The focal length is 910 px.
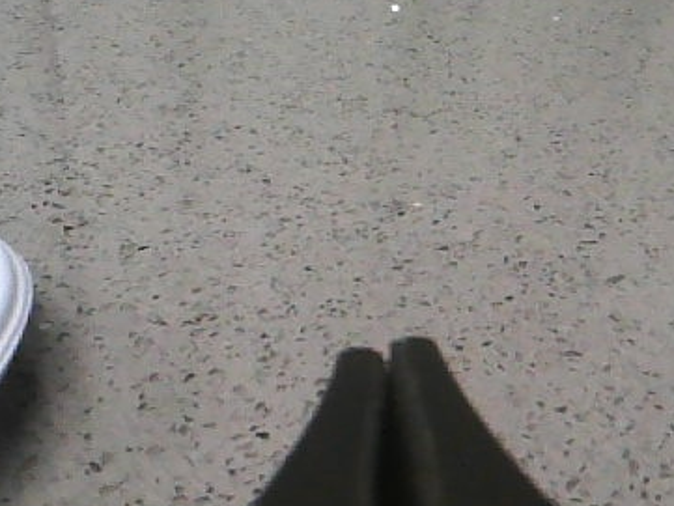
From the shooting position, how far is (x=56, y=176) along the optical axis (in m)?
0.284

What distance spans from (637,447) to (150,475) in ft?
0.342

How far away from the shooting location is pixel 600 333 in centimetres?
23.3

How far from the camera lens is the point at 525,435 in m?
0.205

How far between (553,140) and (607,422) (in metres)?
0.130

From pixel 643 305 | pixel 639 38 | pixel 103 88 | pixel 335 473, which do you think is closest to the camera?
pixel 335 473

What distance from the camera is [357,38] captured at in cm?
37.8

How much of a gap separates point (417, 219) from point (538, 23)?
0.571 ft

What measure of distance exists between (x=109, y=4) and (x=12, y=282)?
0.230 meters

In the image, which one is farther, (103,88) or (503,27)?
(503,27)

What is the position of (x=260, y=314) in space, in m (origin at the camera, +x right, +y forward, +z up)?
(-0.019, 0.235, -0.015)

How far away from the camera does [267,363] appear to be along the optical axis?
221 millimetres

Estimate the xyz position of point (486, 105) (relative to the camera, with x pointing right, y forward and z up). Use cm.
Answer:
(5.6, 33.4, 5.5)

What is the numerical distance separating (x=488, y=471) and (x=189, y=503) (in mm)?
117

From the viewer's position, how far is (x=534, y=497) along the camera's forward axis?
3.14 inches

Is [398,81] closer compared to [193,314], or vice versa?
[193,314]

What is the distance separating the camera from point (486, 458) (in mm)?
86

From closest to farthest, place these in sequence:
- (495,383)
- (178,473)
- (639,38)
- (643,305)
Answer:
(178,473), (495,383), (643,305), (639,38)

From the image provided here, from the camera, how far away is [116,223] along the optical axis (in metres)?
0.265

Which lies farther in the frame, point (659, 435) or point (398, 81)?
point (398, 81)

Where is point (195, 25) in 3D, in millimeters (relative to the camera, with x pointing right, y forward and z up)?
(-60, 382, 96)

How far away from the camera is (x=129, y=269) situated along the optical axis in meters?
0.248

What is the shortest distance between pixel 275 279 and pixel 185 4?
0.657 feet
